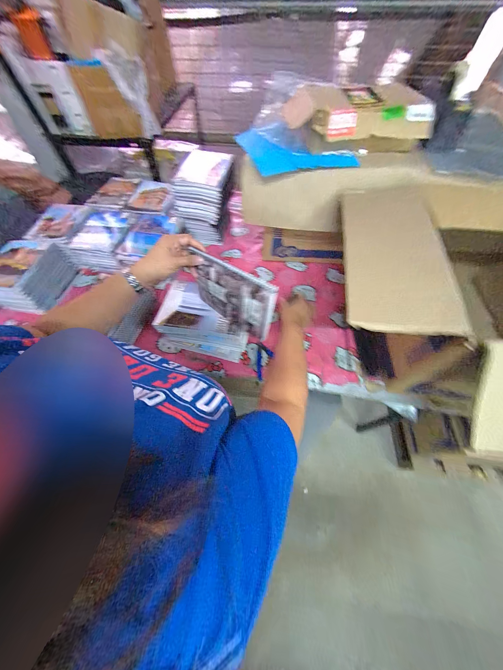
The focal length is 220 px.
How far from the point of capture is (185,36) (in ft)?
3.910

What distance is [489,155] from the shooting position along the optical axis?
541mm

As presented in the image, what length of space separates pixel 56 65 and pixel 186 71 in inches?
34.48

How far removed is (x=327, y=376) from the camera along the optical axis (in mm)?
590

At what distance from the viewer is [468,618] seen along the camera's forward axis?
2.966 ft

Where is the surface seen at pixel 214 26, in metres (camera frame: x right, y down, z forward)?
(-0.194, -1.637, 1.169)

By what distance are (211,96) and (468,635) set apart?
9.889 feet

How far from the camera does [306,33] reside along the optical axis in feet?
4.305

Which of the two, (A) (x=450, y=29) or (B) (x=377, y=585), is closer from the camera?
(B) (x=377, y=585)

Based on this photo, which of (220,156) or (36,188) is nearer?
(36,188)

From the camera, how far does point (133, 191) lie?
84.7 cm

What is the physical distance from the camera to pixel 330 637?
0.799 metres

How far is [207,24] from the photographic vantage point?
1163mm

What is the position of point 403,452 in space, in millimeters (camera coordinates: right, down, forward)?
(719, 556, 1030)

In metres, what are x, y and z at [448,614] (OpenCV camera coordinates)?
(0.778, 1.102, 0.857)

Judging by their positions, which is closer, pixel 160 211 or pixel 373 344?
pixel 373 344

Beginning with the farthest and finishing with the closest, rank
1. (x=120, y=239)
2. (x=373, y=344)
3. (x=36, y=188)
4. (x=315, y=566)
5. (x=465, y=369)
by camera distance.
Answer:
(x=315, y=566) > (x=36, y=188) > (x=120, y=239) > (x=373, y=344) > (x=465, y=369)

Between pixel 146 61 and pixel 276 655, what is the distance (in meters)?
2.292

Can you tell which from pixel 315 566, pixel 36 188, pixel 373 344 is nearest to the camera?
pixel 373 344

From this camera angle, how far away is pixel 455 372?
439mm

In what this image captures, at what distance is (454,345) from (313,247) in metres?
0.484

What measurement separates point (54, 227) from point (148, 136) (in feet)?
1.771

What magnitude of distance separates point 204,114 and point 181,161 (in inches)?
19.65
